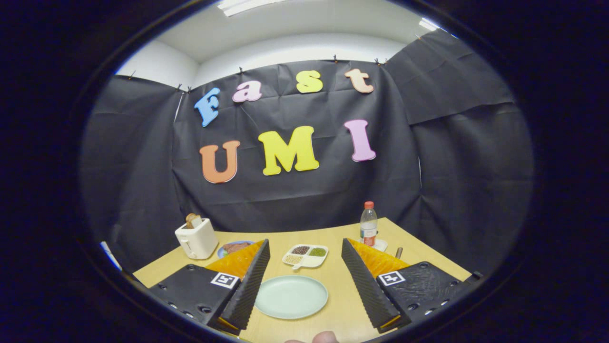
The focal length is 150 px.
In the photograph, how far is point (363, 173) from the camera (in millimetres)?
929

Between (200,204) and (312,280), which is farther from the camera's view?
(200,204)

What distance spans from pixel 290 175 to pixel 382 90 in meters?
0.984

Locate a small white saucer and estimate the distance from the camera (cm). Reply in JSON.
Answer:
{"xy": [381, 245], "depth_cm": 49.6}

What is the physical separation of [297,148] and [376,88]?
31.55 inches

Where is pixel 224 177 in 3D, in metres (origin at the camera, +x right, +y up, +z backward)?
(-0.549, -0.022, -0.897)

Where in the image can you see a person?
[325,337]

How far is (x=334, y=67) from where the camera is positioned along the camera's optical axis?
2.975 feet

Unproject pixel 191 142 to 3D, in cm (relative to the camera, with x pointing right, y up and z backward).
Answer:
(-87.1, 27.6, -86.9)

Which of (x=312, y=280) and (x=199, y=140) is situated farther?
(x=199, y=140)

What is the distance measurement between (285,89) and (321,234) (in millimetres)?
1053

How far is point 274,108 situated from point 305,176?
553mm

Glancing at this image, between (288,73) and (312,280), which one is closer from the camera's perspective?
(312,280)

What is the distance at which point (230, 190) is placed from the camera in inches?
35.37

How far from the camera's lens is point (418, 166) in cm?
86.7

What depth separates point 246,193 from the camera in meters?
0.904

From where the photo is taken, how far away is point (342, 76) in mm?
912

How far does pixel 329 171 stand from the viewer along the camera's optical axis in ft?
3.021

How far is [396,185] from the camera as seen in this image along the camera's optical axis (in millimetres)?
906
